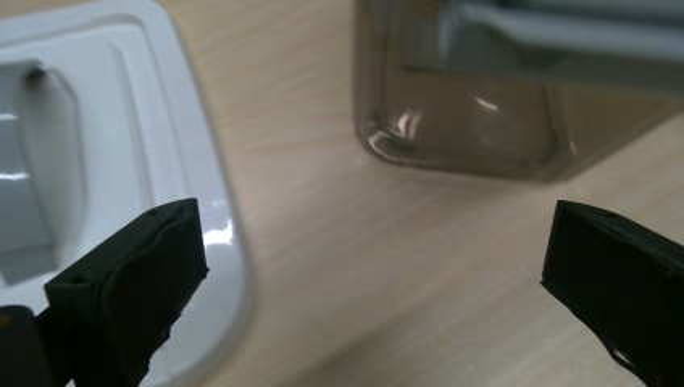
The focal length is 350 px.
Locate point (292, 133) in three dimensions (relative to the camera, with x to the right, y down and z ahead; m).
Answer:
(-0.028, -0.035, 0.199)

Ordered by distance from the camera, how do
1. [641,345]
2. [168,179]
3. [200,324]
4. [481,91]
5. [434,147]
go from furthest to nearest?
1. [481,91]
2. [434,147]
3. [168,179]
4. [200,324]
5. [641,345]

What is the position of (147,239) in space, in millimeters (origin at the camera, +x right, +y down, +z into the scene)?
(-38, 9, 69)

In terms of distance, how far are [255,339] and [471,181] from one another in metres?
0.134

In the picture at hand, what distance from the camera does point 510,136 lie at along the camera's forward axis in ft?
0.663

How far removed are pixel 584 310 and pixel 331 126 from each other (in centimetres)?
15.4

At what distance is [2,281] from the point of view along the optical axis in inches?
5.86

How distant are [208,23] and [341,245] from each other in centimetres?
18.2

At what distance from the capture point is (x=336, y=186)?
0.608 feet

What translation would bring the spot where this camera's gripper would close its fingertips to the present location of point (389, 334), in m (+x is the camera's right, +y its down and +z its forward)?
(0.011, 0.054, 0.040)

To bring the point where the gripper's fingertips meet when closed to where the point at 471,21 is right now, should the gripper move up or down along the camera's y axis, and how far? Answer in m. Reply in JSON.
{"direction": "up", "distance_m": 0.048}

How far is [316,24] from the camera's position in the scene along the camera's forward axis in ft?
0.798

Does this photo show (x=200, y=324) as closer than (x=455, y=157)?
Yes

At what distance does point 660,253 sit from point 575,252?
17 millimetres

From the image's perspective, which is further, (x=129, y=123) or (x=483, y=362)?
(x=129, y=123)

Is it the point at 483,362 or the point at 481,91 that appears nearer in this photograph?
the point at 483,362

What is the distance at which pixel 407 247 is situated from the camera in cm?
17.2

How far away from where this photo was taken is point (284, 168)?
189mm

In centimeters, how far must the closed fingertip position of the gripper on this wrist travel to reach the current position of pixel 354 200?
6.9

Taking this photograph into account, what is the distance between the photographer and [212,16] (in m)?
0.243

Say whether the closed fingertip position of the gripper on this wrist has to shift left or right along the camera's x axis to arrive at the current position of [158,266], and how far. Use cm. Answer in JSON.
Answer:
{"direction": "left", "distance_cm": 4.6}

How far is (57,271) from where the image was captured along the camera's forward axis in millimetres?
150

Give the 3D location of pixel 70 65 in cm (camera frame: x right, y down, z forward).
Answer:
(-16.2, -7.7, 20.7)

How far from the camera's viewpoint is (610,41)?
0.262 feet

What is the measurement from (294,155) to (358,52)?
9.1cm

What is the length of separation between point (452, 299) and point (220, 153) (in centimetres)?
13.9

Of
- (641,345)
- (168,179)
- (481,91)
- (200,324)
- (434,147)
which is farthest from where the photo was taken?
(481,91)
